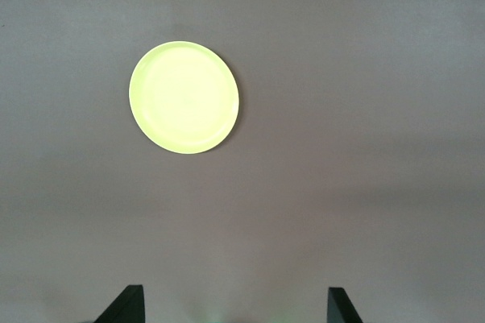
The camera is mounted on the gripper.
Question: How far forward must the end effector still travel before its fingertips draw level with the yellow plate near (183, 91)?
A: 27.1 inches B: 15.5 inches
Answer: B

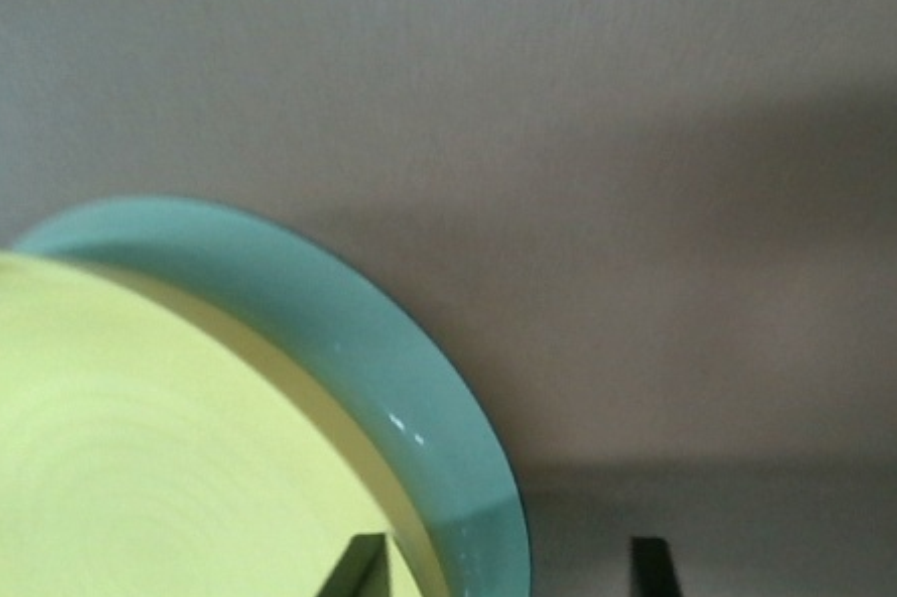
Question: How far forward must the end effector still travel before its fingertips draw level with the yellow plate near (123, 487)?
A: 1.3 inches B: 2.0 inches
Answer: B

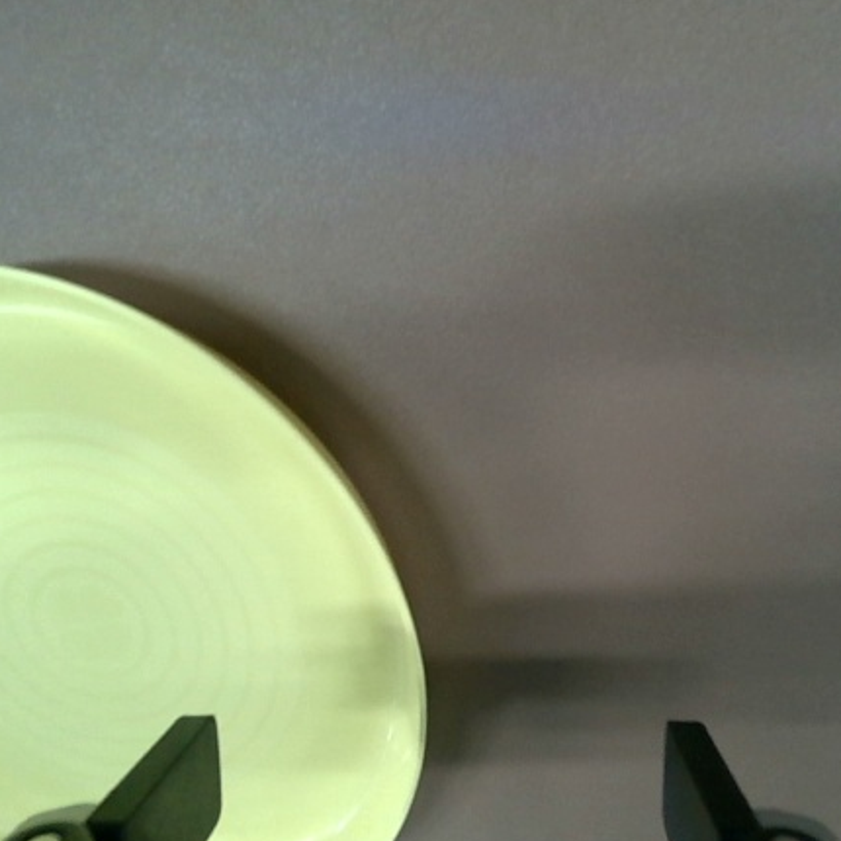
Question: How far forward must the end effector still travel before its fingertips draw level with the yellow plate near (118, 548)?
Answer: 0.8 inches

